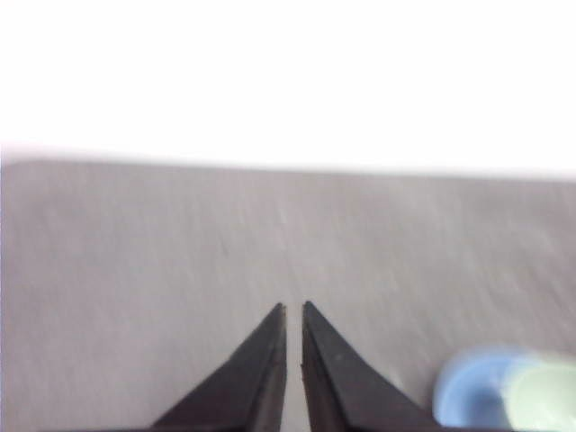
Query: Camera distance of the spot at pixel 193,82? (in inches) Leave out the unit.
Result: 25.1
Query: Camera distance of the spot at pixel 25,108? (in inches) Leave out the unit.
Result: 25.1
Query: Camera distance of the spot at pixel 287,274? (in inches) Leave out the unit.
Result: 18.7
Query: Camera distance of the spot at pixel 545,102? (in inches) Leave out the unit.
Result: 28.2
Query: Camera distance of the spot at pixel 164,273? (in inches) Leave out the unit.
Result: 17.7
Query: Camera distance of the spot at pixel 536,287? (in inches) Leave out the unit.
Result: 20.6
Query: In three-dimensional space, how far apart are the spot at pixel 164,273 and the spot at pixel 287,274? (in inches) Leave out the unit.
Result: 5.4
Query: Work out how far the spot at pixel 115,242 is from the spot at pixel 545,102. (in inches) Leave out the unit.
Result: 28.7
